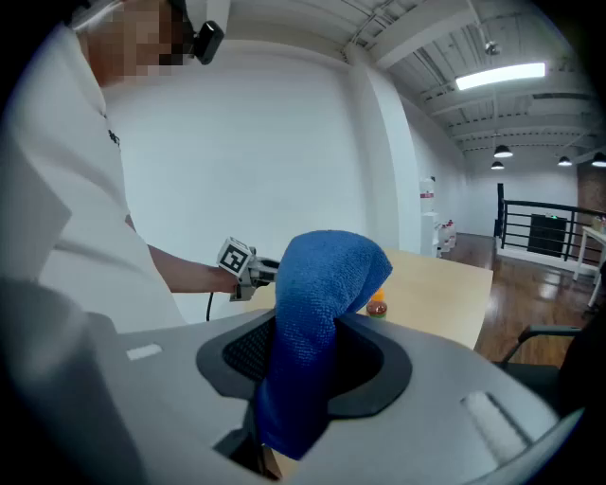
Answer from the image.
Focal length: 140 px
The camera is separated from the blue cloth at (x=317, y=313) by 0.081 m.
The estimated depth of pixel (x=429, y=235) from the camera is 1.845 m.
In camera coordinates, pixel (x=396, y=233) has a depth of 1.215 m.
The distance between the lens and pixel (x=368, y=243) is 0.105 m.
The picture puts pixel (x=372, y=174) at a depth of 1.216 m.
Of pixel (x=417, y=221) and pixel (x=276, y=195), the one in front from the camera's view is pixel (x=276, y=195).
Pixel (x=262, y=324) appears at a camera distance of 0.077 m.
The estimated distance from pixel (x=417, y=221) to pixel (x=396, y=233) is 0.633 m.
